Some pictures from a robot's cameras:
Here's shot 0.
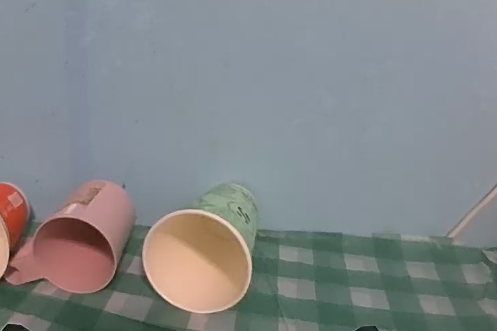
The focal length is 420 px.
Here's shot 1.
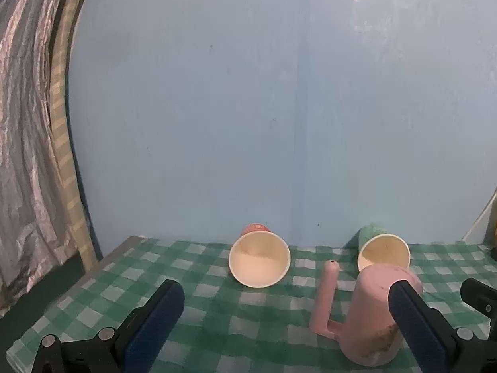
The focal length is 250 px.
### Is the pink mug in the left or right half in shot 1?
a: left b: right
b: right

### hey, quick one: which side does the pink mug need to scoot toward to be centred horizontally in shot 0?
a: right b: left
a: right

